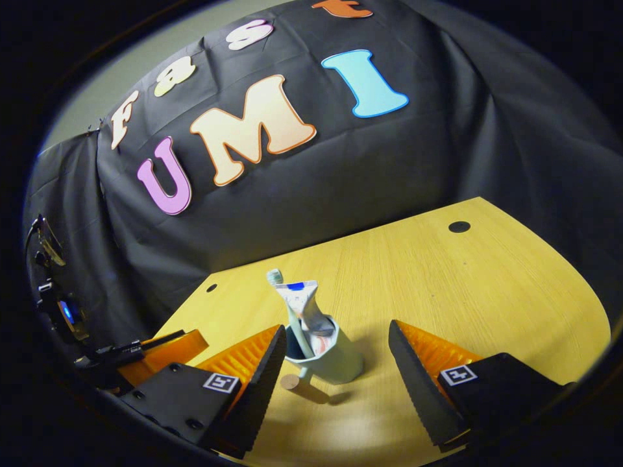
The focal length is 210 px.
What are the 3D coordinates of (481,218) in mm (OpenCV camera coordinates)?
(388, -44, 361)

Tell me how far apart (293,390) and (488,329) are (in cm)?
23.6

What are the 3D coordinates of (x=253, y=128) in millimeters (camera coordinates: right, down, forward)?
(-175, -339, 511)

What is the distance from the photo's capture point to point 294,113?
479 mm

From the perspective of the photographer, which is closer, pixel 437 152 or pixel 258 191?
pixel 437 152

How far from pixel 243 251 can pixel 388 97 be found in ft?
2.399

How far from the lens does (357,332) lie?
27.4 centimetres

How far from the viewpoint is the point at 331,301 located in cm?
36.8

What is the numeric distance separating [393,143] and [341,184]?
0.644ft

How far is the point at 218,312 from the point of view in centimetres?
50.6

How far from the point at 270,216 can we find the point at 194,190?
30.6cm

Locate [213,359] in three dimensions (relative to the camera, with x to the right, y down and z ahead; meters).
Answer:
(-0.057, 0.078, 0.086)

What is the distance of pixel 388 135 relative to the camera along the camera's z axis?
1.535 ft

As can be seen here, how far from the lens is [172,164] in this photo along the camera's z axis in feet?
1.933

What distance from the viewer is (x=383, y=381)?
17.6cm

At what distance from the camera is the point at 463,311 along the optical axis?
205 mm

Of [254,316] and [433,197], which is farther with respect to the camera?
[433,197]

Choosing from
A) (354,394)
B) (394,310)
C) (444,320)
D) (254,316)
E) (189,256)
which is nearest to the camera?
(354,394)

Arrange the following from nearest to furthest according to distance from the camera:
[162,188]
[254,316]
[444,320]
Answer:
[444,320] < [254,316] < [162,188]

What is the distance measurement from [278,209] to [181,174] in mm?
399

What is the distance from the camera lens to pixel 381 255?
1.413ft

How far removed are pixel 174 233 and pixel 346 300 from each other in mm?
755

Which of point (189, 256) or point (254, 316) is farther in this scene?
point (189, 256)
